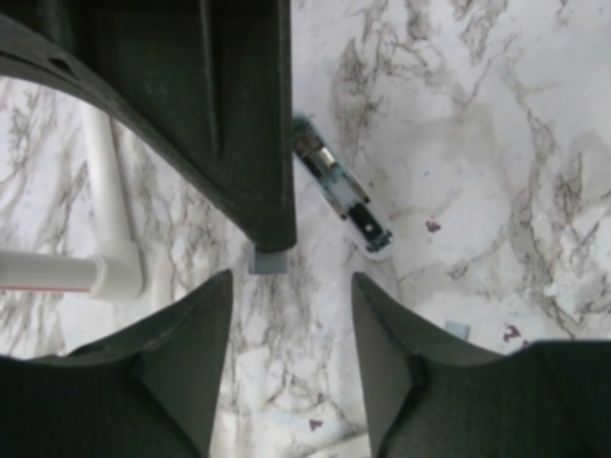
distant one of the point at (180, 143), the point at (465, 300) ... point at (465, 300)
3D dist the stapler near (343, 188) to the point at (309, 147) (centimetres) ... 3.7
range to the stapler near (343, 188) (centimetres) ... 25.5
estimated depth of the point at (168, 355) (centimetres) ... 8.2
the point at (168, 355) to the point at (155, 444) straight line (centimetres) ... 1.8
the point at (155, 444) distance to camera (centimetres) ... 7.6
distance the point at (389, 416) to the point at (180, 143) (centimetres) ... 9.3
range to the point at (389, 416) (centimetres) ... 8.1
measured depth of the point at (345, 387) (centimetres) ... 24.5
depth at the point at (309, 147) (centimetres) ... 23.9
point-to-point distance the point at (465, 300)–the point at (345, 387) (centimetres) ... 9.6
